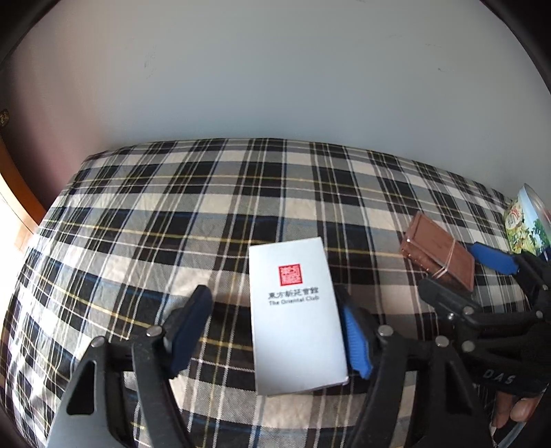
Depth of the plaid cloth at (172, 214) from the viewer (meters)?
0.162
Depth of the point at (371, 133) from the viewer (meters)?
0.217
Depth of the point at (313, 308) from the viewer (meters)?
0.092
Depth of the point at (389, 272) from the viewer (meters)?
0.130
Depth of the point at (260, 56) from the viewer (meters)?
0.164
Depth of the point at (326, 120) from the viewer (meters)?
0.216
